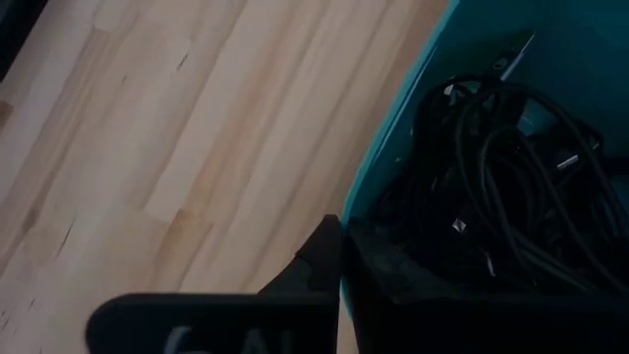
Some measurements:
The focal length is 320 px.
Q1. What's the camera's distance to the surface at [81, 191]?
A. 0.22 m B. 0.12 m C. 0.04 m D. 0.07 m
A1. A

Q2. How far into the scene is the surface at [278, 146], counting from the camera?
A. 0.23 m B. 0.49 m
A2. A

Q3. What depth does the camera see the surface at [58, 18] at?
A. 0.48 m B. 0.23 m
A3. B

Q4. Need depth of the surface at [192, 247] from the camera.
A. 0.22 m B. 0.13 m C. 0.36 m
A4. A

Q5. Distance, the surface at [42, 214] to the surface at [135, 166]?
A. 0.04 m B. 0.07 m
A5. B

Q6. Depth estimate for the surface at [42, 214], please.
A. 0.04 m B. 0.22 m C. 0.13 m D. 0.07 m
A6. B

